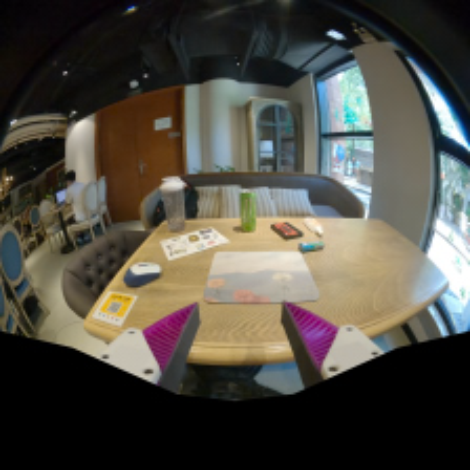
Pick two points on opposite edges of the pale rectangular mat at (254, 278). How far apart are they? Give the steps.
Physical size ≈ 25.8 cm
Edges: (208, 278), (311, 278)
Size in pixels = 311 - 208 = 103 px
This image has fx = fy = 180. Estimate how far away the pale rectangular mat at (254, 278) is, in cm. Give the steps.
Depth = focal length × physical size / size in pixels = 180 × 25.8 / 103 = 45.1 cm
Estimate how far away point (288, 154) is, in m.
2.70
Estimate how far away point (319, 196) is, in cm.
160.7
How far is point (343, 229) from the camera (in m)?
0.68
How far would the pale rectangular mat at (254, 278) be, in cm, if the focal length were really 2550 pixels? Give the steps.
Depth = focal length × physical size / size in pixels = 2550 × 25.8 / 103 = 638.7 cm
